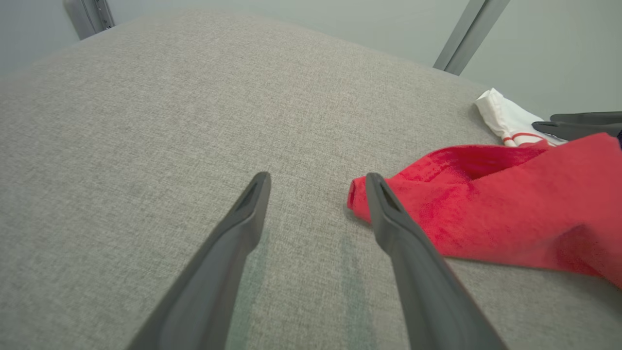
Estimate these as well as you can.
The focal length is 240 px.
> i need the depth for the red cloth near (x=510, y=214)
(in cm) Use a full sentence.
Relative to the camera, the red cloth near (x=510, y=214) sits at a depth of 12.9 cm.
> Depth ordering question: the spot at pixel (x=132, y=301) in front of the spot at pixel (x=308, y=16) relative to the camera? True or false?
True
> How far off is the spot at pixel (x=474, y=30) from the red cloth near (x=510, y=214)? (in cm) Use a full sentence.
The estimated distance from the spot at pixel (x=474, y=30) to the red cloth near (x=510, y=214) is 59.2 cm.
> distance from camera to the spot at pixel (x=474, y=30)? (in cm) Use a full sentence.
The picture puts the spot at pixel (x=474, y=30) at a depth of 53.4 cm.
> Of the two, the spot at pixel (x=335, y=290) and the spot at pixel (x=313, y=103), which one is farther back? Use a full sentence.
From the camera's viewpoint, the farther of the spot at pixel (x=335, y=290) and the spot at pixel (x=313, y=103) is the spot at pixel (x=313, y=103).
> Work out how far the spot at pixel (x=219, y=157) is from the camera's viewpoint. (in cm) Use a full sentence.
From where the picture was taken, the spot at pixel (x=219, y=157) is about 15.6 cm away.
> I want to know how far the spot at pixel (x=308, y=16) is from the spot at pixel (x=335, y=290). (in cm) Use a full sentence.
As the crow flies, the spot at pixel (x=308, y=16) to the spot at pixel (x=335, y=290) is 63.2 cm.
> How far does the spot at pixel (x=329, y=16) lie from the point of view of this shot? (in cm) Use a full sentence.
Along the camera's viewing axis, the spot at pixel (x=329, y=16) is 57.0 cm out.
